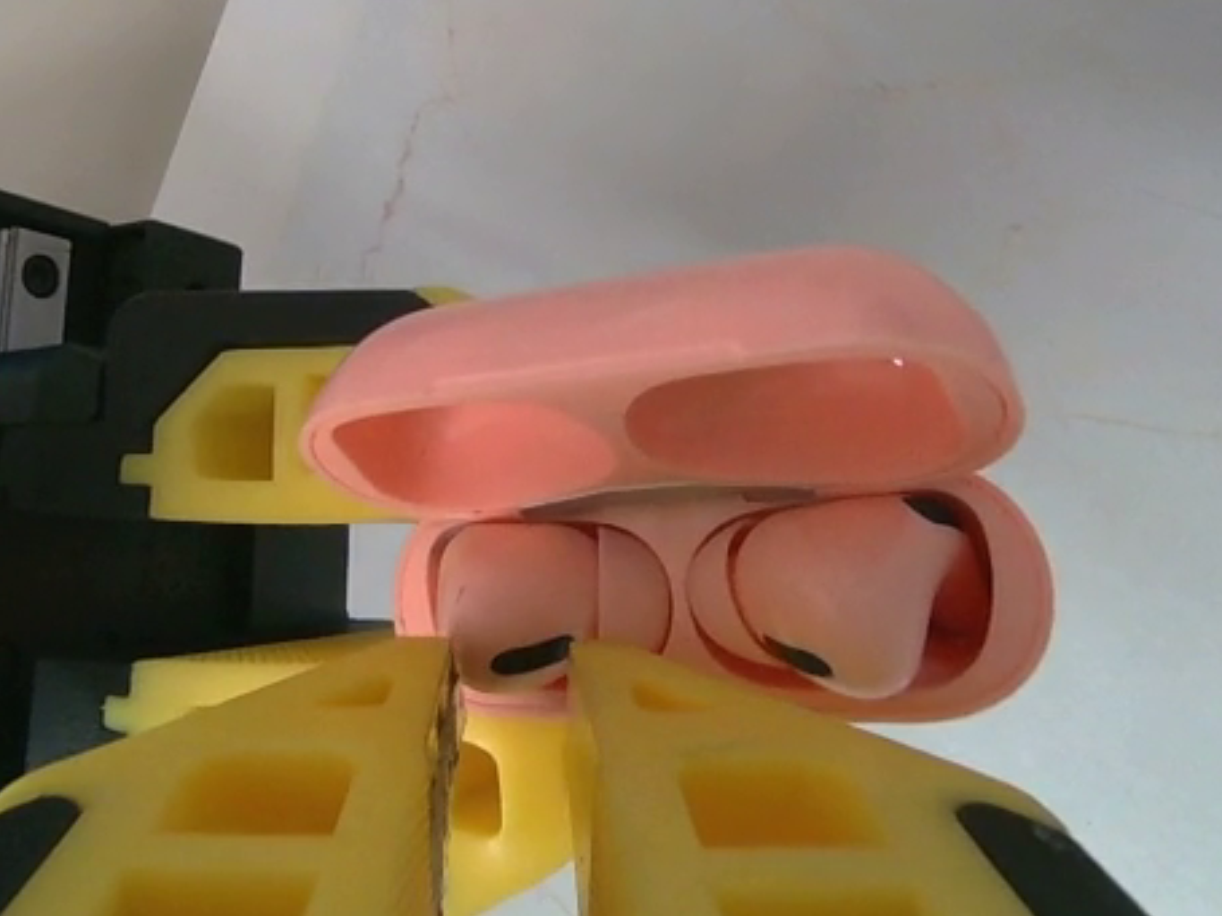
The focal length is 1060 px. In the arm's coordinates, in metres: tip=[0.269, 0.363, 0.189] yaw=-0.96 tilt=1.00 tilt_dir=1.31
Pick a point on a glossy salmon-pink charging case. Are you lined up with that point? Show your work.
Glossy salmon-pink charging case: at (713, 463)
Spot straight below the gripper: (514, 687)
Error right in the picture ≈ 0.020 m
Error up in the picture ≈ 0.019 m
Picture right, in the arm's axes = (cos(yaw), sin(yaw)) = (cos(-0.96), sin(-0.96)) = (0.574, -0.819)
Picture up, in the arm's axes = (-sin(yaw), cos(yaw)) = (0.819, 0.574)
Move = error right * picture right + error up * picture up = 0.020 * (0.574, -0.819) + 0.019 * (0.819, 0.574) = (0.027, -0.005) m
Goal = tip + move = (0.269, 0.363) + (0.027, -0.005) = (0.296, 0.358) m
Distance to move = sqrt(0.027^2 + (-0.005)^2) = 0.027 m
Lined up (within 0.02 m)? 0.027 >= 0.02, so no
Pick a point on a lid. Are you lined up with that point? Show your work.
Lid: at (858, 409)
Spot straight below the gripper: (514, 687)
Error right in the picture ≈ 0.031 m
Error up in the picture ≈ 0.023 m
Picture right, in the arm's axes = (cos(yaw), sin(yaw)) = (cos(-0.96), sin(-0.96)) = (0.574, -0.819)
Picture up, in the arm's axes = (-sin(yaw), cos(yaw)) = (0.819, 0.574)
Move = error right * picture right + error up * picture up = 0.031 * (0.574, -0.819) + 0.023 * (0.819, 0.574) = (0.037, -0.012) m
Goal = tip + move = (0.269, 0.363) + (0.037, -0.012) = (0.306, 0.351) m
Distance to move = sqrt(0.037^2 + (-0.012)^2) = 0.039 m
Lined up (within 0.02 m)? 0.039 >= 0.02, so no
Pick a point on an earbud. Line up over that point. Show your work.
Earbud: at (833, 592)
Spot straight below the gripper: (514, 687)
Error right in the picture ≈ 0.027 m
Error up in the picture ≈ 0.009 m
Picture right, in the arm's axes = (cos(yaw), sin(yaw)) = (cos(-0.96), sin(-0.96)) = (0.574, -0.819)
Picture up, in the arm's axes = (-sin(yaw), cos(yaw)) = (0.819, 0.574)
Move = error right * picture right + error up * picture up = 0.027 * (0.574, -0.819) + 0.009 * (0.819, 0.574) = (0.023, -0.017) m
Goal = tip + move = (0.269, 0.363) + (0.023, -0.017) = (0.292, 0.346) m
Distance to move = sqrt(0.023^2 + (-0.017)^2) = 0.029 m
Already lined up (within 0.02 m)? 0.029 >= 0.02, so no
